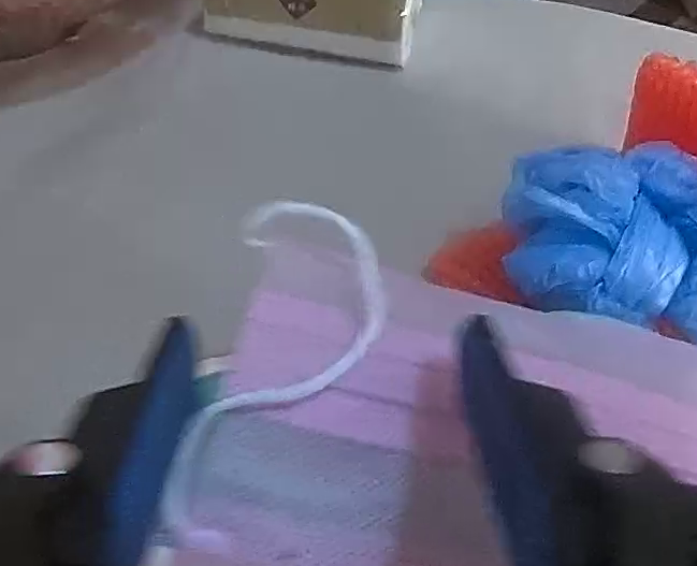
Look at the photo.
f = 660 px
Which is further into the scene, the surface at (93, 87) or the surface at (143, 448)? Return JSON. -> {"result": "surface at (93, 87)"}
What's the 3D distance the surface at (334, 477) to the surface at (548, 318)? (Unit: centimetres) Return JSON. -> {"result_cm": 7.7}
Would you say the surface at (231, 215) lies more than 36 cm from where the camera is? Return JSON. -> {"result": false}
